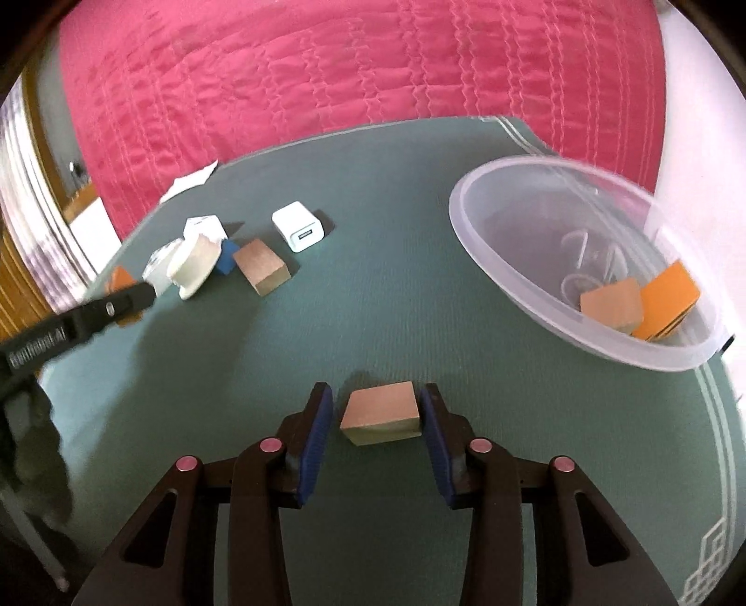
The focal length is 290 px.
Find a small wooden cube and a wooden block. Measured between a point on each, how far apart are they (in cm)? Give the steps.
Small wooden cube: at (615, 306), depth ≈ 11.5 cm
Wooden block: at (384, 413), depth ≈ 11.2 cm
Difference across the image ≈ 13.4 cm
Depth difference = 11.5 - 11.2 = 0.3 cm
Distance = √(difference across the image² + depth difference²) = √(13.4² + 0.3²) = 13.4 cm
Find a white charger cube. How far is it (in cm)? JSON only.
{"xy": [296, 223], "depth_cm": 21.5}
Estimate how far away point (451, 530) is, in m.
0.088
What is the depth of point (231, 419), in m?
0.138
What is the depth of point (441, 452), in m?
0.078
